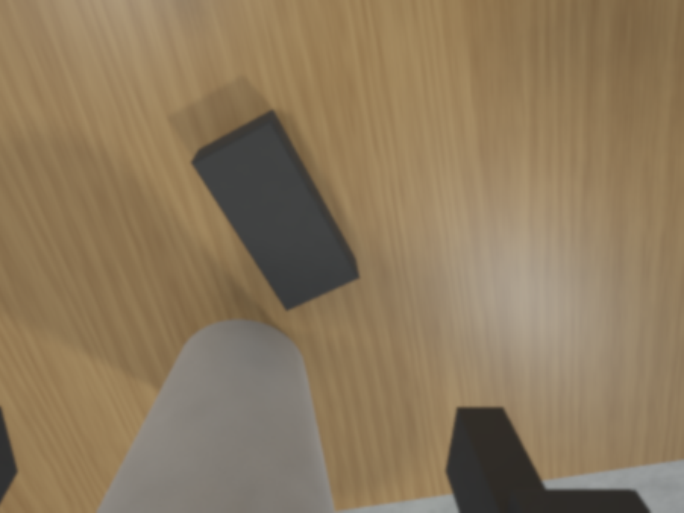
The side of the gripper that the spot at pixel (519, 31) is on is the right.
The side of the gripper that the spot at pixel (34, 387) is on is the left.
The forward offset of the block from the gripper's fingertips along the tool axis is 9.7 cm.
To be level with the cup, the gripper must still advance 4.3 cm.
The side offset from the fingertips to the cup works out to 0.7 cm to the left.
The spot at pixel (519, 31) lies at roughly 18.6 cm from the camera.
